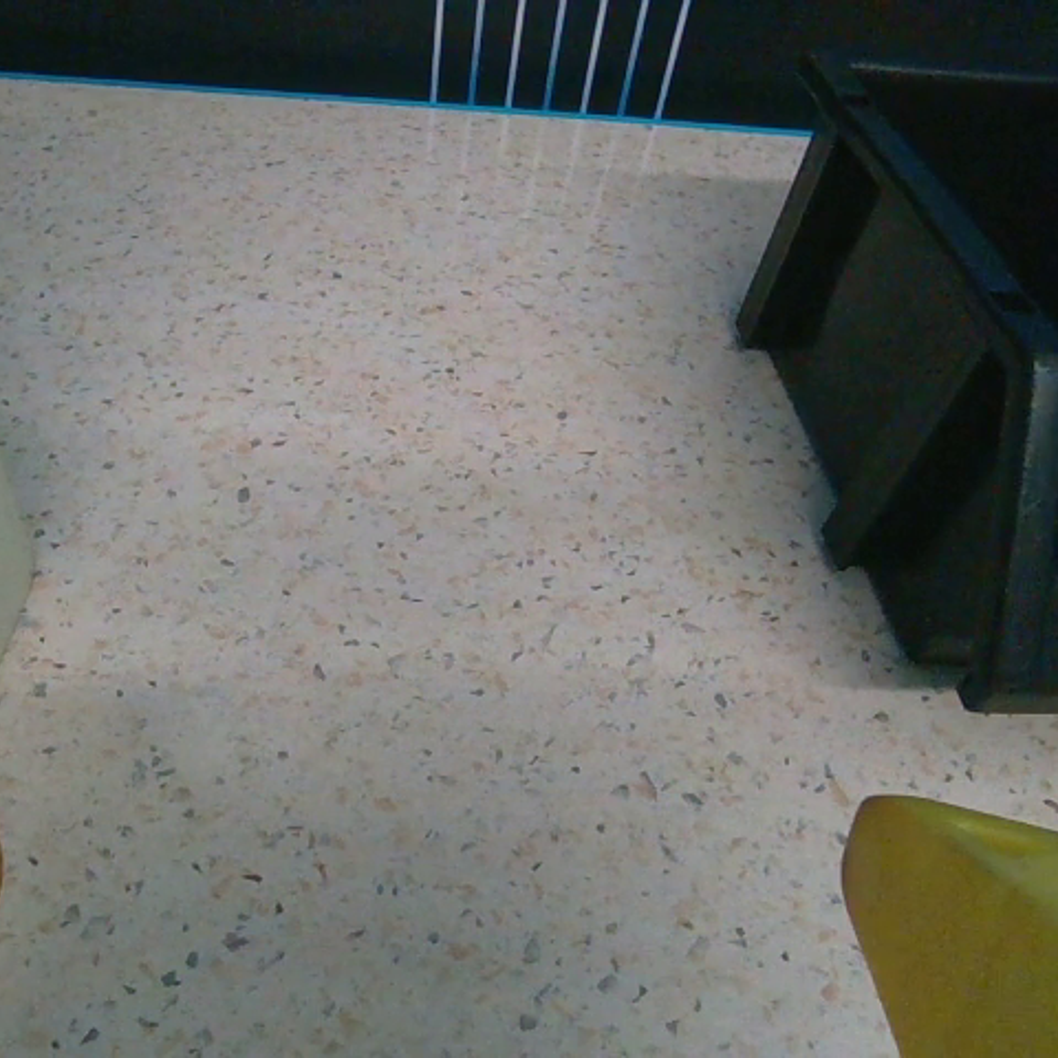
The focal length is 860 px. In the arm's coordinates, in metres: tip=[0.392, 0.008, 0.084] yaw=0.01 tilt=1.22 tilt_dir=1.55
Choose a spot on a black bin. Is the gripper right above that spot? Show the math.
Black bin: pixel (926, 303)
Spot straight below the gripper: (387, 1016)
Offset right in the image ~ 0.114 m
Offset up in the image ~ 0.130 m
Image right, in the arm's axes = (cos(yaw), sin(yaw)) = (cos(0.01), sin(0.01)) = (1.000, 0.010)
Image up, in the arm's axes = (-sin(yaw), cos(yaw)) = (-0.010, 1.000)
Move = offset right * image right + offset up * image up = 0.114 * (1.000, 0.010) + 0.130 * (-0.010, 1.000) = (0.113, 0.131) m
Goal = tip + move = (0.392, 0.008) + (0.113, 0.131) = (0.505, 0.139) m
Distance to move = sqrt(0.113**2 + 0.131**2) = 0.173 m
Lined up (within 0.02 m)? 0.173 >= 0.02, so no
